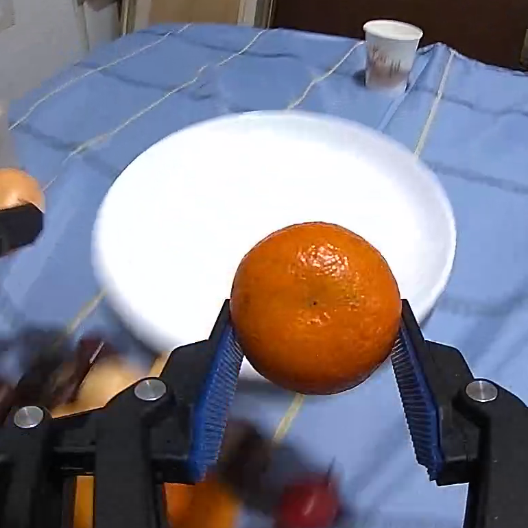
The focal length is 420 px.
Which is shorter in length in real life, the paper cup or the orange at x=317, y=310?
orange

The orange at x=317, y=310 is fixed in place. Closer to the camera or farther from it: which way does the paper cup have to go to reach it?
closer

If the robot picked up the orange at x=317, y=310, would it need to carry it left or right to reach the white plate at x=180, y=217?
left

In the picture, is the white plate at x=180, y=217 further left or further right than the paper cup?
left

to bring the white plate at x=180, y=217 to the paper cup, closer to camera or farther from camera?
farther

